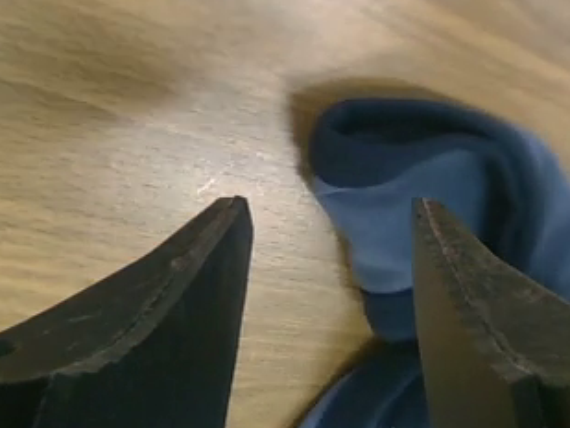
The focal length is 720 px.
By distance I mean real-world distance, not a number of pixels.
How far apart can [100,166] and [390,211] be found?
0.075 meters

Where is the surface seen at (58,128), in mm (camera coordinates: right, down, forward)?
(-52, -20, 171)

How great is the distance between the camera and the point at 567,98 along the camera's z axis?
21.4 centimetres

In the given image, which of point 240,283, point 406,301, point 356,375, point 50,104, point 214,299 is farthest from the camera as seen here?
point 356,375

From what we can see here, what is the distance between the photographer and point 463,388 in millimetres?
76

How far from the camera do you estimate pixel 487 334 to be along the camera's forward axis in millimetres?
78

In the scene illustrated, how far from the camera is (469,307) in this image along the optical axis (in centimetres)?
8.8

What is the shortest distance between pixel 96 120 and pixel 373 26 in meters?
0.073

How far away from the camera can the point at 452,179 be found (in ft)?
0.646

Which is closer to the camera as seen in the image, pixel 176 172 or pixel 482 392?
pixel 482 392

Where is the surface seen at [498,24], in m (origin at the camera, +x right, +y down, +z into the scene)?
(0.060, -0.053, 0.195)

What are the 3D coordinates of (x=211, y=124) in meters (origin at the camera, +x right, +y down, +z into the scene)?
(-0.018, -0.023, 0.182)

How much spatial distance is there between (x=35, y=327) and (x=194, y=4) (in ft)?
0.329

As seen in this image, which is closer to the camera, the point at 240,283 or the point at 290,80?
the point at 240,283

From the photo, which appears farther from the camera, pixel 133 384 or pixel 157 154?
pixel 157 154

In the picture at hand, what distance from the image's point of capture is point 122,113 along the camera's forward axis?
174 millimetres

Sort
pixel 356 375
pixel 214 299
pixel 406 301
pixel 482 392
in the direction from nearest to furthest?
pixel 482 392
pixel 214 299
pixel 406 301
pixel 356 375

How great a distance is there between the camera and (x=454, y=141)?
7.59 inches

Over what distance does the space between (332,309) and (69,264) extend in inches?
3.07

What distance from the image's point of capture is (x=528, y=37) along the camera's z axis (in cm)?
20.0

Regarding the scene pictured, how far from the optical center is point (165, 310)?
0.297 ft

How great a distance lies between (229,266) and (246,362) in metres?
0.102

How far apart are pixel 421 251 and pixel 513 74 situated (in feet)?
0.351
